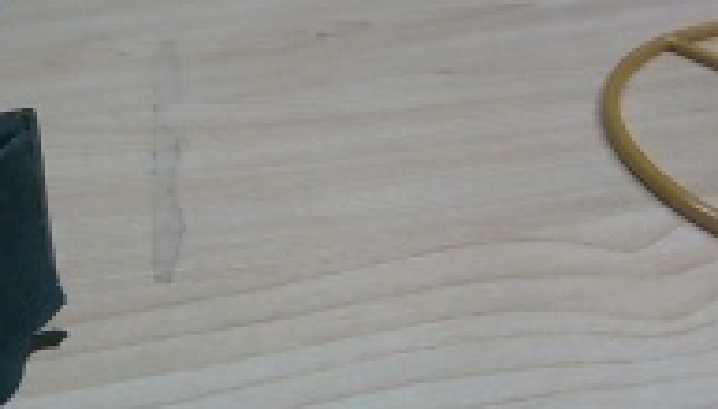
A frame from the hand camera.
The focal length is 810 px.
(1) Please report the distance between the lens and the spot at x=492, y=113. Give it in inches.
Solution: ~10.6 in
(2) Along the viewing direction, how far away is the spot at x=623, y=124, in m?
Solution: ~0.253 m
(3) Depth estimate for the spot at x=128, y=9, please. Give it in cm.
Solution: ~36.2 cm
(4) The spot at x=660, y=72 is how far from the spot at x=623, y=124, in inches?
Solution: ~1.8 in
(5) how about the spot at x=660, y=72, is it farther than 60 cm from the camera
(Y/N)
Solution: N
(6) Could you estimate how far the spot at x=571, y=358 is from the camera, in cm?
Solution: ~18.2 cm
